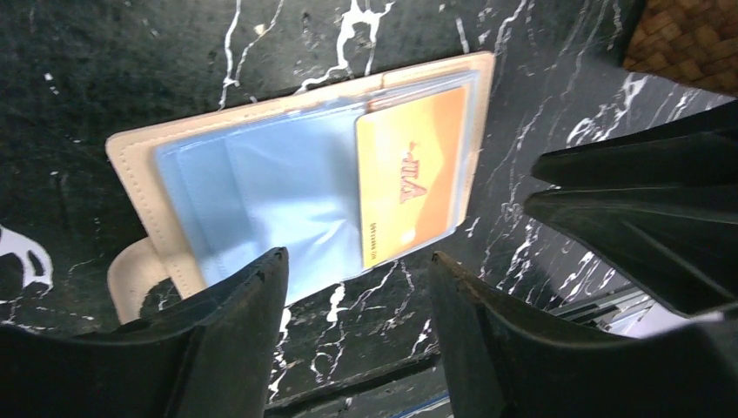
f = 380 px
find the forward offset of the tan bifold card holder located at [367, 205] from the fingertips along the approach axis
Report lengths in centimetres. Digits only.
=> 3.4
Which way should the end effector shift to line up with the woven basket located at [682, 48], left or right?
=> right
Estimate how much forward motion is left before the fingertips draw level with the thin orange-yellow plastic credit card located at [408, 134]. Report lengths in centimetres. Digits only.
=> 5.0
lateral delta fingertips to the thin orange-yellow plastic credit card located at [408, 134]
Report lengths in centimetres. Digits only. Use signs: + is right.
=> 2.3
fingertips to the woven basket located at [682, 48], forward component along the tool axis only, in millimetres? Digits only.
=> 117
